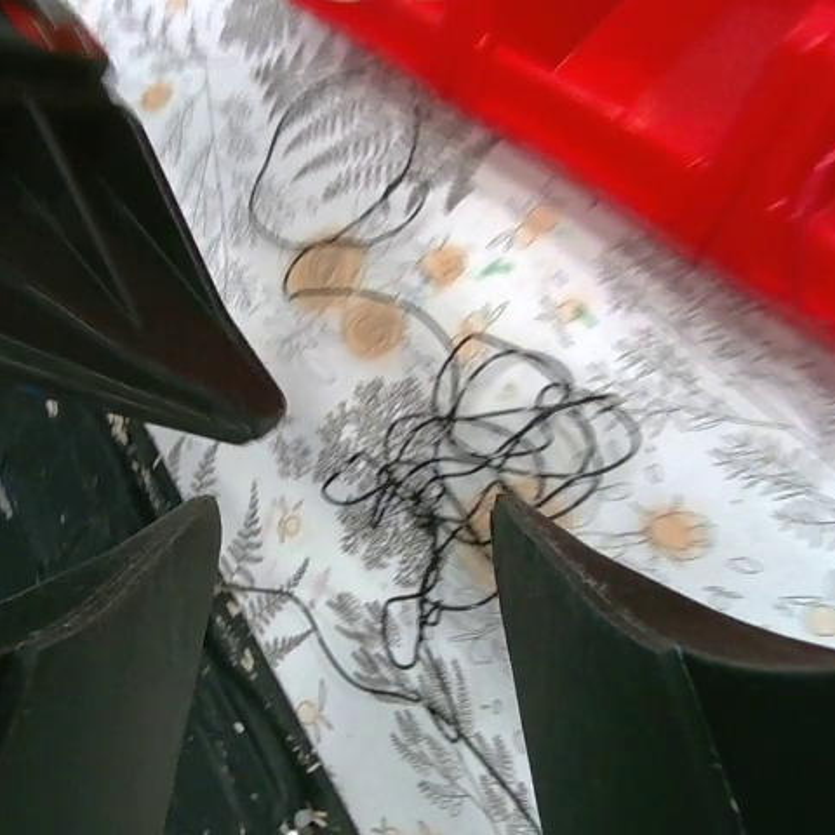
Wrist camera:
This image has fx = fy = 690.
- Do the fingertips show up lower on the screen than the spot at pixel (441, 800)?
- no
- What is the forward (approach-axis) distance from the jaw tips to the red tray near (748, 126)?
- about 10.7 centimetres
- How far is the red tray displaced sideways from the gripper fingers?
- right 11.1 centimetres
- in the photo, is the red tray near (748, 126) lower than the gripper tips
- no
